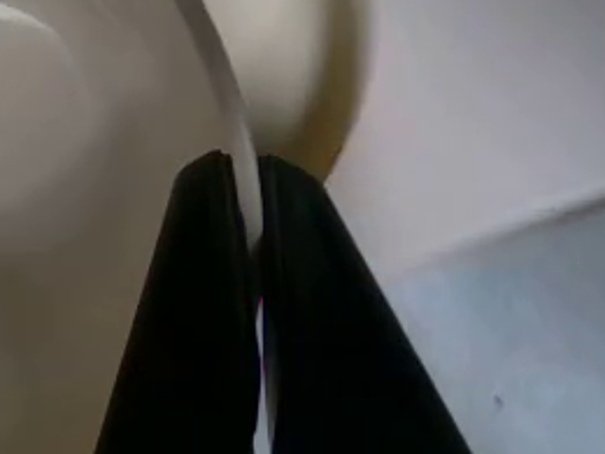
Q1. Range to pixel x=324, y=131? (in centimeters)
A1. approximately 23.9 centimetres

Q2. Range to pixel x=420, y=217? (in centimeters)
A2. approximately 23.0 centimetres

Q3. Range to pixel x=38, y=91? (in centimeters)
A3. approximately 16.8 centimetres

